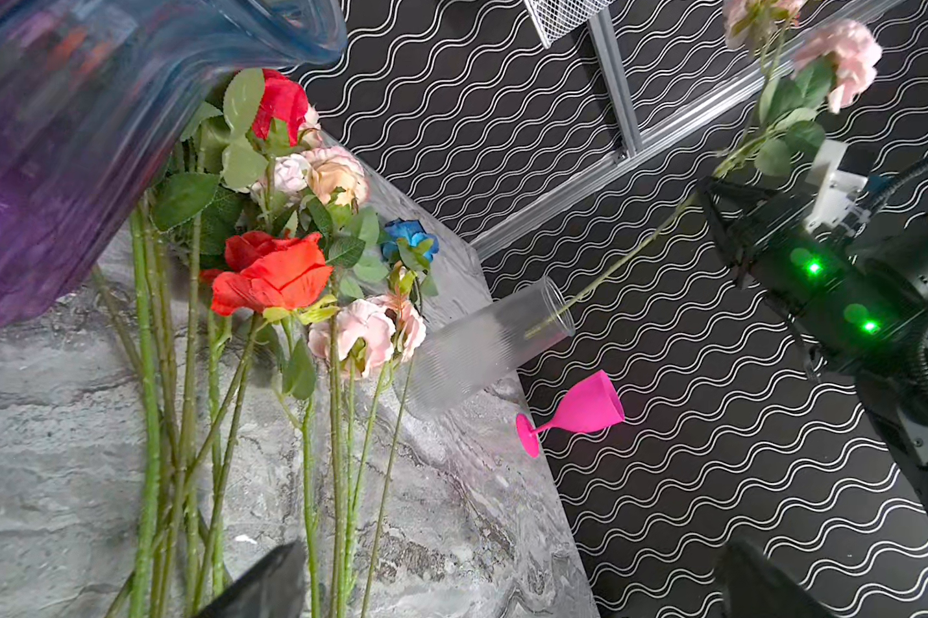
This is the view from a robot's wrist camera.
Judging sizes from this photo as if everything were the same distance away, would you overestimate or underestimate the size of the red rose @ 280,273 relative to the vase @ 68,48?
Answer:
underestimate
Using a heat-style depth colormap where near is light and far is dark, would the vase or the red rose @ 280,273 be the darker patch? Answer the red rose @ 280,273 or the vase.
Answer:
the red rose
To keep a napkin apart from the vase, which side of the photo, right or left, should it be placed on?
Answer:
right
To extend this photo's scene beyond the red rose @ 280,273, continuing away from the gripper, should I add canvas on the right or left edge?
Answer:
left
